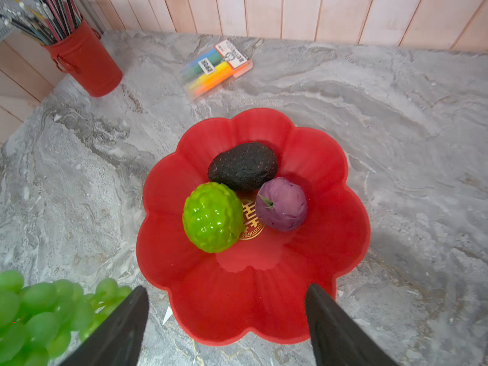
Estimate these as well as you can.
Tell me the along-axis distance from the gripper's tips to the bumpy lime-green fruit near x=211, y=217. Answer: Approx. 11.4 cm.
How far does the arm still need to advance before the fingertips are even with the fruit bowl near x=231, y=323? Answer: Estimated 5.5 cm.
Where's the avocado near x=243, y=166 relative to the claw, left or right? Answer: I'd say right.
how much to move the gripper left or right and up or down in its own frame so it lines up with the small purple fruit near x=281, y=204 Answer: Go 5.7 cm right and 3.1 cm down.
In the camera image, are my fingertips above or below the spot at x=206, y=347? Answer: The fingertips appear above the spot at x=206, y=347 in the camera image.
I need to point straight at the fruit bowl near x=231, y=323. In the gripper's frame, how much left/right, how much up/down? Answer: Move the gripper 0.2 cm right and 11.1 cm down.
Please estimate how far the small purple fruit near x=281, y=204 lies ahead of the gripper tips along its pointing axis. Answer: Something like 12.4 cm.
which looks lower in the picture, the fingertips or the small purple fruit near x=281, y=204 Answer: In the picture, the fingertips appear lower than the small purple fruit near x=281, y=204.
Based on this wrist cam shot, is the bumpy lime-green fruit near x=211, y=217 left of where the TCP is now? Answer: Yes
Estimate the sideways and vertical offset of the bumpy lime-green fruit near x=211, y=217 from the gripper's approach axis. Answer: You'd move 1.8 cm left and 4.0 cm down.
